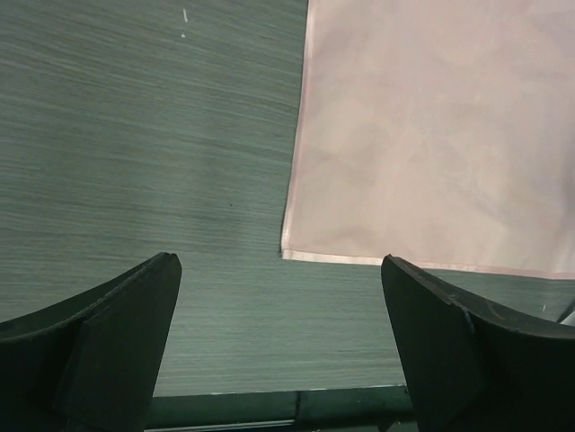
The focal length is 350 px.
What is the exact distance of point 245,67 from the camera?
1.062 ft

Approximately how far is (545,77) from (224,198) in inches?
17.72

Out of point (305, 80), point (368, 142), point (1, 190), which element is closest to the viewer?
point (1, 190)

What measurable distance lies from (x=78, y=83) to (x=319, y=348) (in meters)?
0.322

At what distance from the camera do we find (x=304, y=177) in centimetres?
34.7

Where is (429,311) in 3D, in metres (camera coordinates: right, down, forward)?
(0.041, 0.027, 0.101)

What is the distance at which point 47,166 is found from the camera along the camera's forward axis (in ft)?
0.896

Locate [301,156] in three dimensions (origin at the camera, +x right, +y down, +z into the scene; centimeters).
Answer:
(1.3, -6.0, 34.5)

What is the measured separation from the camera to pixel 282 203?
340 mm

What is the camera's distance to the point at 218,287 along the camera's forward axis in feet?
1.057

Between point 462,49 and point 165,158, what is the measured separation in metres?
0.357

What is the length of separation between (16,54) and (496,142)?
1.615ft

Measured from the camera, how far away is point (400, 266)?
0.126 metres

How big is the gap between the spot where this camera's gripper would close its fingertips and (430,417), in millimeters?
77

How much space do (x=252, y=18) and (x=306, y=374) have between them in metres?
0.348

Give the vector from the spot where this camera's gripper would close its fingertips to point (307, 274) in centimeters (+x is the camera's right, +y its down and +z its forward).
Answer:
(2.3, 3.8, 20.2)

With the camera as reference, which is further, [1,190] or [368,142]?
[368,142]

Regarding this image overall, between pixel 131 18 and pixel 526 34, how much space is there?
462 millimetres

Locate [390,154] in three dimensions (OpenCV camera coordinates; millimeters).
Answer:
(110, -68, 379)

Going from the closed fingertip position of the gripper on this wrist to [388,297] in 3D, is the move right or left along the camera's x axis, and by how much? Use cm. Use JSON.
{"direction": "right", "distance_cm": 4.3}

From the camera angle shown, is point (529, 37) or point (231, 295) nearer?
point (231, 295)

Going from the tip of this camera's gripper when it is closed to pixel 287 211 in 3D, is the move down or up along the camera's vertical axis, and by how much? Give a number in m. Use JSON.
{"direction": "up", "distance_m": 0.025}

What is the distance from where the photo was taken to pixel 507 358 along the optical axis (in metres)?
0.066

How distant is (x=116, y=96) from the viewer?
11.35 inches

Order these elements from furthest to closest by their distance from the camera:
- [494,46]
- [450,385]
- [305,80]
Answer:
[494,46], [305,80], [450,385]

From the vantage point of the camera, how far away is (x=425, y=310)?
104 mm

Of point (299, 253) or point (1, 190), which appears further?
point (299, 253)
